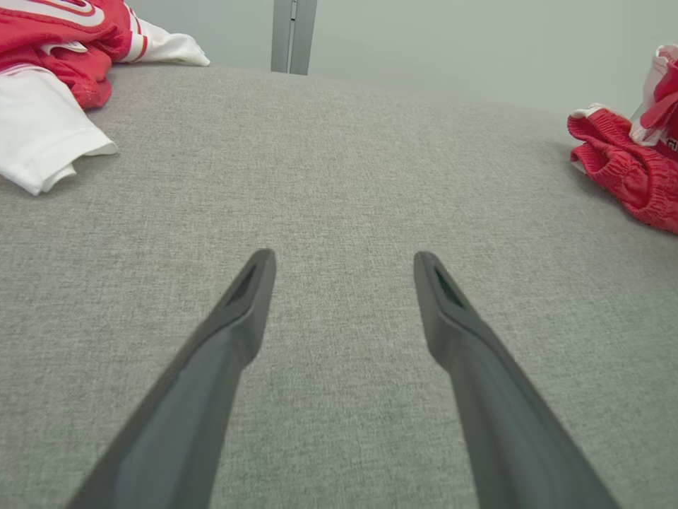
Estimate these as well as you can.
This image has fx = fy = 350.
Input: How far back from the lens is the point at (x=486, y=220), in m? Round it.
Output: Approx. 0.23 m.
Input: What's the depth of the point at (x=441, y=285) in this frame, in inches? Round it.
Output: Approx. 4 in.
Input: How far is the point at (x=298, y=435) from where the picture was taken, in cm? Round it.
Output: Approx. 13 cm.
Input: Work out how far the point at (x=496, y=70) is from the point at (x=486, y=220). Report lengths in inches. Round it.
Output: Approx. 29 in.
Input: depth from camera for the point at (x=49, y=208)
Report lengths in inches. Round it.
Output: Approx. 7 in.
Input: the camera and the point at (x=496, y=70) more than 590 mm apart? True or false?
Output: True.
